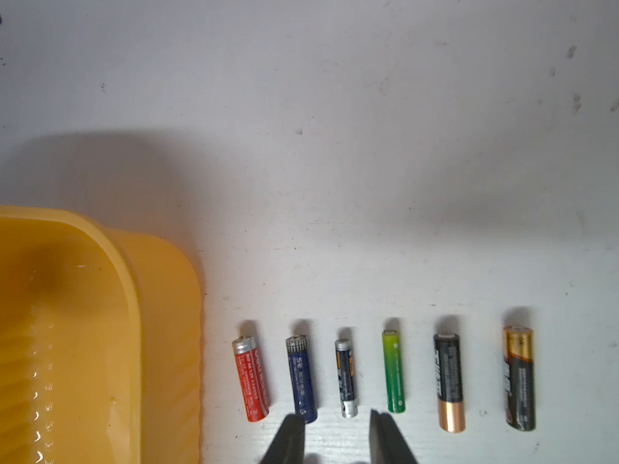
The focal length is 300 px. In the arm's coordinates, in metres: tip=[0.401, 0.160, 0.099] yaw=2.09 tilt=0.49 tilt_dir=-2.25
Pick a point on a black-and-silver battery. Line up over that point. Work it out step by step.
Black-and-silver battery: pixel (343, 345)
Spot straight below the gripper: (360, 348)
Error right in the picture ~ -0.008 m
Error up in the picture ~ 0.004 m
Picture right, in the arm's axes = (cos(yaw), sin(yaw)) = (cos(2.09), sin(2.09)) = (-0.496, 0.868)
Picture up, in the arm's axes = (-sin(yaw), cos(yaw)) = (-0.868, -0.496)
Move = error right * picture right + error up * picture up = -0.008 * (-0.496, 0.868) + 0.004 * (-0.868, -0.496) = (0.000, -0.009) m
Target = tip + move = (0.401, 0.160) + (0.000, -0.009) = (0.401, 0.151) m
Length of the move = sqrt(0.000**2 + (-0.009)**2) = 0.009 m
Lined up before the move (within 0.02 m)? 0.009 < 0.02, so yes
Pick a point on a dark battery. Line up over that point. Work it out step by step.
Dark battery: pixel (296, 343)
Spot straight below the gripper: (360, 348)
Error right in the picture ~ -0.036 m
Error up in the picture ~ 0.003 m
Picture right, in the arm's axes = (cos(yaw), sin(yaw)) = (cos(2.09), sin(2.09)) = (-0.496, 0.868)
Picture up, in the arm's axes = (-sin(yaw), cos(yaw)) = (-0.868, -0.496)
Move = error right * picture right + error up * picture up = -0.036 * (-0.496, 0.868) + 0.003 * (-0.868, -0.496) = (0.015, -0.033) m
Target = tip + move = (0.401, 0.160) + (0.015, -0.033) = (0.416, 0.127) m
Length of the move = sqrt(0.015**2 + (-0.033)**2) = 0.036 m
Lined up before the move (within 0.02 m)? 0.036 >= 0.02, so no
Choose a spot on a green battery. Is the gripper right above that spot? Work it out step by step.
Green battery: pixel (390, 335)
Spot straight below the gripper: (360, 348)
Error right in the picture ~ 0.018 m
Error up in the picture ~ 0.010 m
Picture right, in the arm's axes = (cos(yaw), sin(yaw)) = (cos(2.09), sin(2.09)) = (-0.496, 0.868)
Picture up, in the arm's axes = (-sin(yaw), cos(yaw)) = (-0.868, -0.496)
Move = error right * picture right + error up * picture up = 0.018 * (-0.496, 0.868) + 0.010 * (-0.868, -0.496) = (-0.018, 0.011) m
Target = tip + move = (0.401, 0.160) + (-0.018, 0.011) = (0.383, 0.171) m
Length of the move = sqrt((-0.018)**2 + 0.011**2) = 0.021 m
Lined up (within 0.02 m)? 0.021 >= 0.02, so no
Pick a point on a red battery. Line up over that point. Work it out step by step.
Red battery: pixel (251, 378)
Spot straight below the gripper: (360, 348)
Error right in the picture ~ -0.065 m
Error up in the picture ~ -0.018 m
Picture right, in the arm's axes = (cos(yaw), sin(yaw)) = (cos(2.09), sin(2.09)) = (-0.496, 0.868)
Picture up, in the arm's axes = (-sin(yaw), cos(yaw)) = (-0.868, -0.496)
Move = error right * picture right + error up * picture up = -0.065 * (-0.496, 0.868) + (-0.018) * (-0.868, -0.496) = (0.048, -0.047) m
Target = tip + move = (0.401, 0.160) + (0.048, -0.047) = (0.449, 0.113) m
Length of the move = sqrt(0.048**2 + (-0.047)**2) = 0.067 m
Lined up before the move (within 0.02 m)? 0.067 >= 0.02, so no
